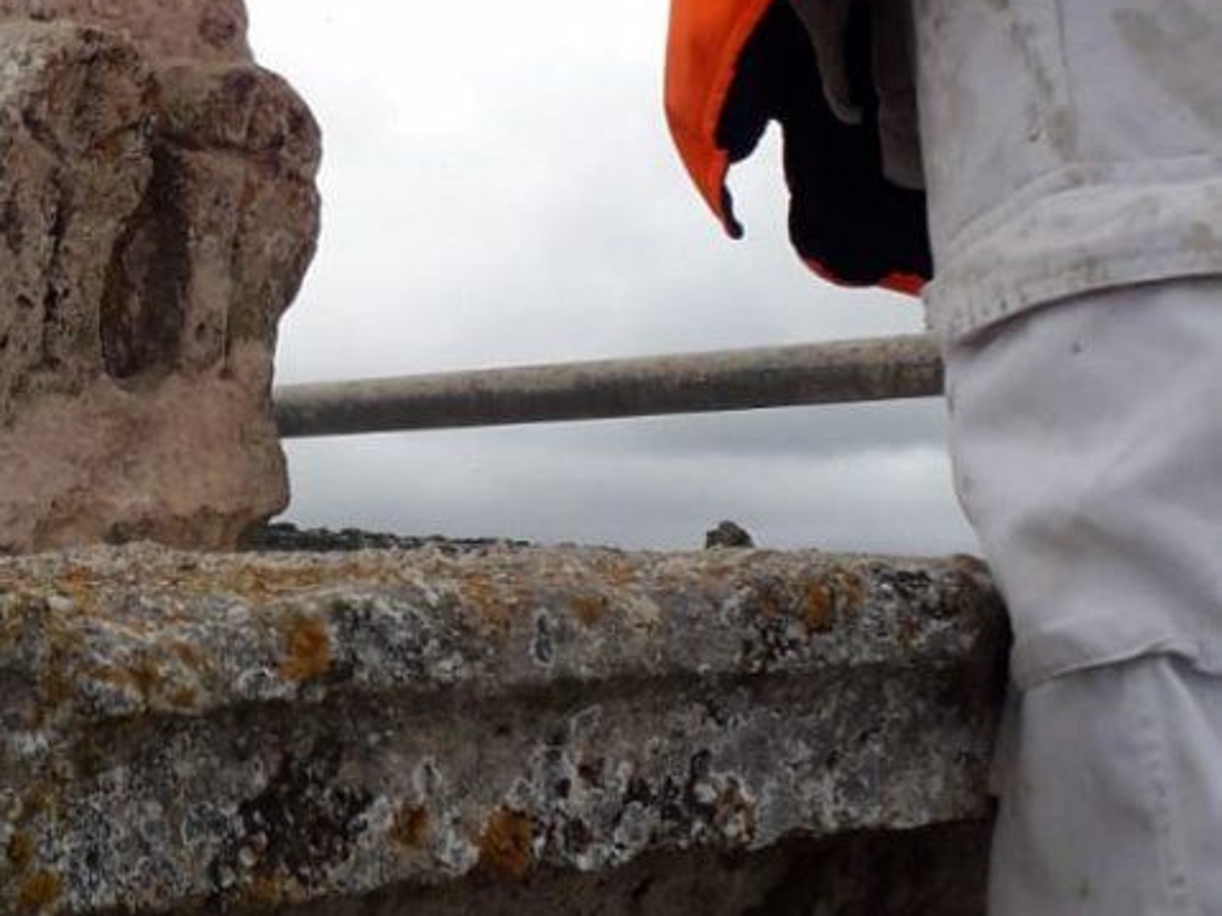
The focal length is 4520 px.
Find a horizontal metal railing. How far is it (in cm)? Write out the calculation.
Position in the image: (616, 389)
Endpoints: (276, 412), (940, 366)
Apparent size = sqrt((940 - 276)**2 + (412 - 366)**2) = 666 px
True size ~ 67.0 cm
Depth = focal length * true size / apparent size = 4520 * 67.0 / 666 = 454.7 cm
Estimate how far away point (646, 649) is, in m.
1.91
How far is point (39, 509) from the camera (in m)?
2.18
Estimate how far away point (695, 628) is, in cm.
193.3
